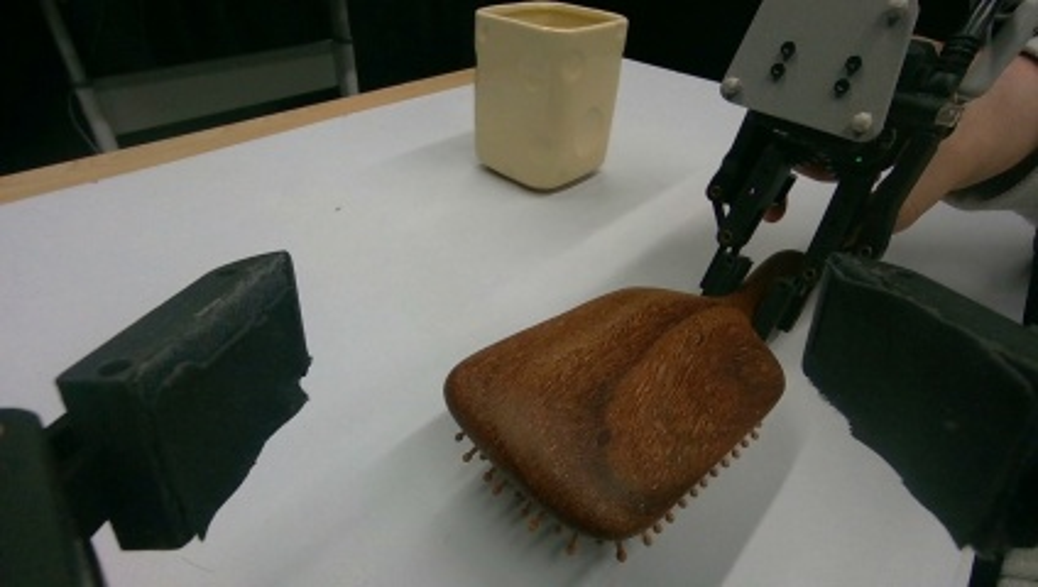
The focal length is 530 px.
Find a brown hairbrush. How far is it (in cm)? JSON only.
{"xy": [618, 397], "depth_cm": 16.8}
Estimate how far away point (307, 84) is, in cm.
172.0
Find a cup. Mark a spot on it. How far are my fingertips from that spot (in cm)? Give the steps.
Where the fingertips would meet: pixel (566, 303), depth ≈ 11.2 cm
Cup: pixel (549, 42), depth ≈ 31.6 cm
Ahead = object depth - fingertip depth = 31.6 - 11.2 = 20.4 cm
Right of the fingertips ≈ 0.8 cm
Down from the fingertips ≈ -15.2 cm
Total distance = √(ahead² + right² + down²) = √(20.4² + 0.8² + (-15.2)²) = 25.5 cm
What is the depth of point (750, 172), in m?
0.245
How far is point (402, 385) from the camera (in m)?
0.232
